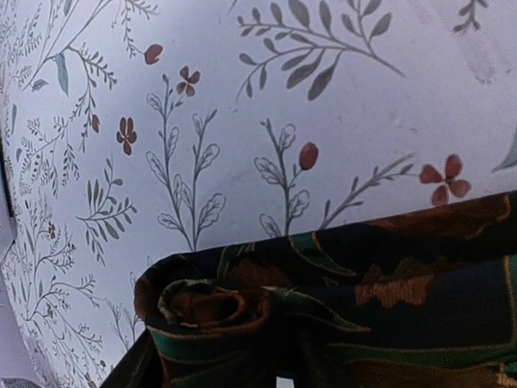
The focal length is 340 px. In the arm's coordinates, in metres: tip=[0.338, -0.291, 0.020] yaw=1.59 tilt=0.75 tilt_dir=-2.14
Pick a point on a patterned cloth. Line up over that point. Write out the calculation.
Patterned cloth: pixel (424, 302)
Where the gripper would land: (264, 319)
Offset right in the picture ≈ 0.051 m
Offset up in the picture ≈ 0.025 m
Picture right, in the arm's axes = (cos(yaw), sin(yaw)) = (cos(1.59), sin(1.59)) = (-0.019, 1.000)
Picture up, in the arm's axes = (-sin(yaw), cos(yaw)) = (-1.000, -0.019)
Move = offset right · picture right + offset up · picture up = 0.051 · (-0.019, 1.000) + 0.025 · (-1.000, -0.019) = (-0.026, 0.051) m
Target = tip + move = (0.338, -0.291) + (-0.026, 0.051) = (0.312, -0.240) m
Length of the move = √((-0.026)² + 0.051²) = 0.057 m
Already lined up (within 0.02 m)? 0.057 ≥ 0.02, so no
